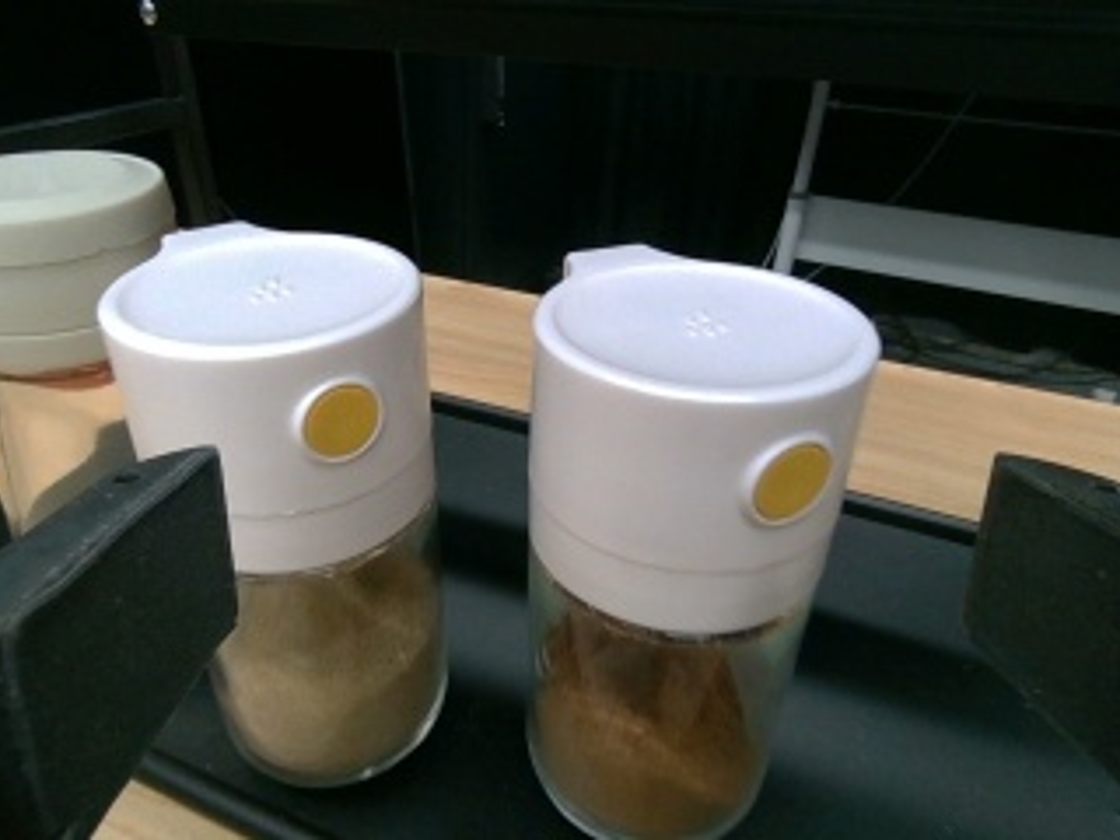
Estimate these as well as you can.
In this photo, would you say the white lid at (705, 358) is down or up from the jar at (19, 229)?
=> down
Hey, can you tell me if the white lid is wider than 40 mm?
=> yes
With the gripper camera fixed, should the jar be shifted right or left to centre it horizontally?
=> right
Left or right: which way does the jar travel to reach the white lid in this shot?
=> right
